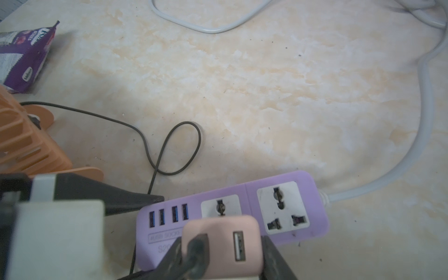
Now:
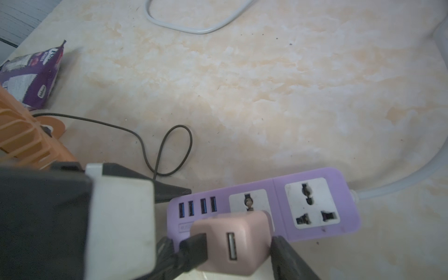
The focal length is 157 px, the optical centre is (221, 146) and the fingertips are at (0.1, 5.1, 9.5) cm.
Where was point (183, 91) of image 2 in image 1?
[187, 90]
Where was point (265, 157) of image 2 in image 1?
[270, 167]
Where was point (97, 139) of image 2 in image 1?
[89, 133]
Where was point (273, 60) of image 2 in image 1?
[282, 69]
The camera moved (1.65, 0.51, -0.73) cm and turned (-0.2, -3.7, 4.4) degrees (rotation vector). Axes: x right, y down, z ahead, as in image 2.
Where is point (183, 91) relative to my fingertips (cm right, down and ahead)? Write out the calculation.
In image 1: (187, 90)
Lens distortion: small, but non-square pixels can throw off triangulation
Depth: about 22.0 cm
Right of the camera: about -5.4 cm
Down from the camera: about -7.2 cm
From the fingertips = (right, down, depth) - fingertips = (-5.4, -7.2, 22.0) - (0.1, 5.1, 9.5) = (-5.5, -12.3, 12.5) cm
Is that point where the fingertips would close? no
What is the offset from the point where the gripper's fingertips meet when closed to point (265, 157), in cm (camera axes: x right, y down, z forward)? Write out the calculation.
In image 1: (270, 167)
Lens distortion: small
Without the rotation = (270, 167) rotated by (0.2, 3.7, -4.4) degrees = (283, 163)
Parallax in x = 283 - 265 = 18 px
Pixels from centre = 283 - 221 = 62 px
Depth = (focal length * move right - pixels from centre * move ahead) / parallax = (157 * 1.65 - 62 * (-0.73)) / 18 = (259.05 - (-45.26)) / 18 = 304.31 / 18 = 16.9 cm
Right of the camera = (x - centre x) * depth / focal length = (265 - 221) * 16.9 / 157 = 4.7 cm
Down from the camera = (y - centre y) * depth / focal length = (157 - 146) * 16.9 / 157 = 1.2 cm
From the fingertips = (right, down, depth) - fingertips = (4.7, 1.2, 16.9) - (0.1, 5.1, 9.5) = (4.6, -3.9, 7.4) cm
Is that point where the fingertips would close? no
